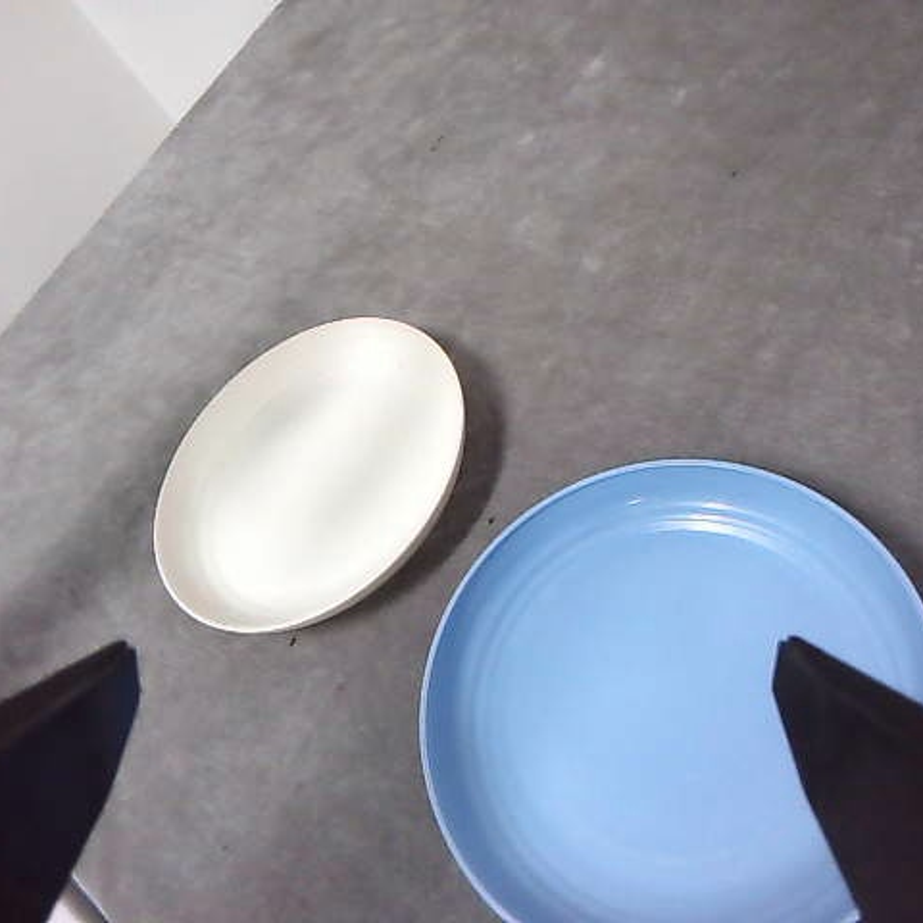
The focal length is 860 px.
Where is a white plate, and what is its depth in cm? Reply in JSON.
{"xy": [310, 475], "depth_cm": 50.0}
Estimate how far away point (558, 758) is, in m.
0.35
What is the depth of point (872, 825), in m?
0.10
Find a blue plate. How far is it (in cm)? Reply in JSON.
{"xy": [608, 770], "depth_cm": 34.3}
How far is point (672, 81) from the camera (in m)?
0.55
